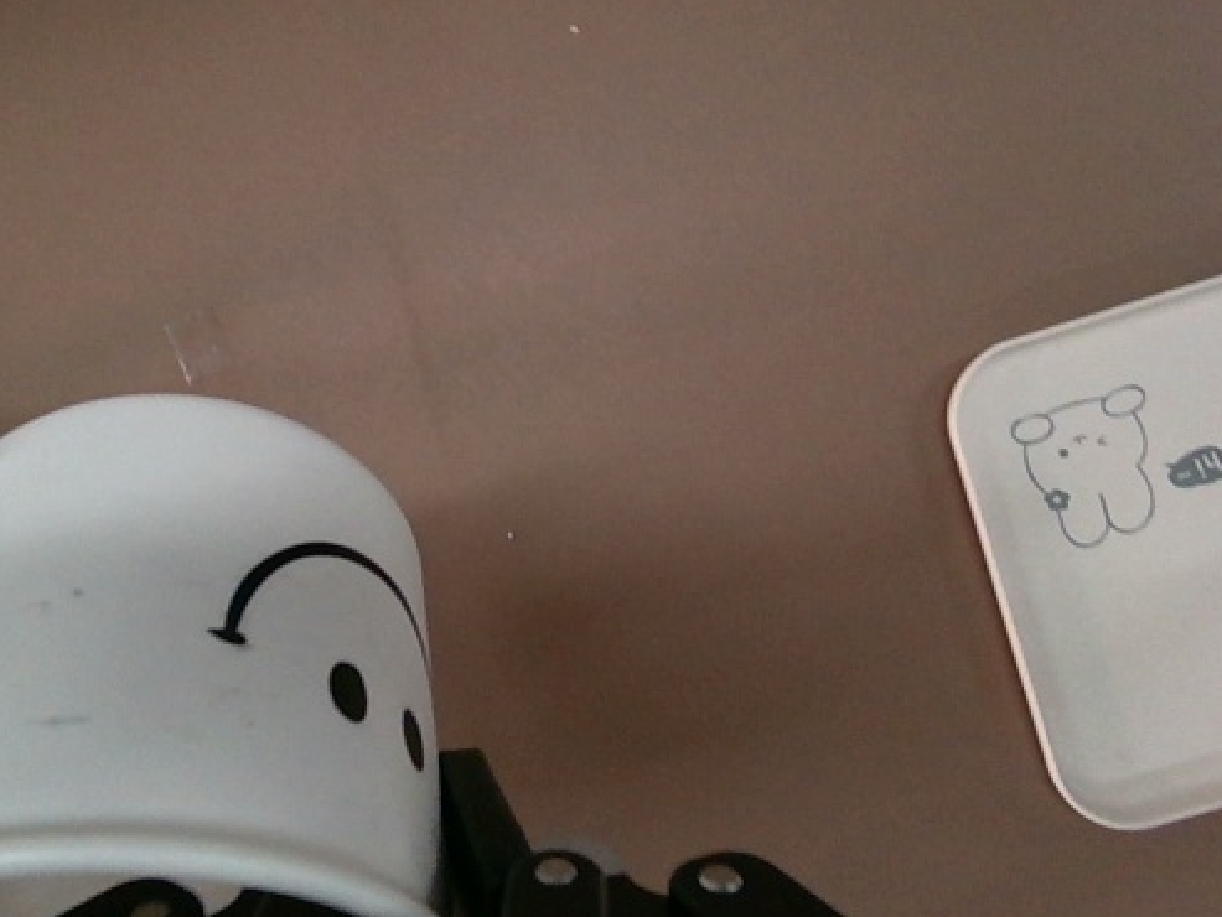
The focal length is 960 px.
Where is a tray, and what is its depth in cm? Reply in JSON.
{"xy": [1163, 581], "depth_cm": 41.5}
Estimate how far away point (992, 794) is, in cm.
42.2
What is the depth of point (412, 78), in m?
0.423
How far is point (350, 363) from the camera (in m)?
0.428
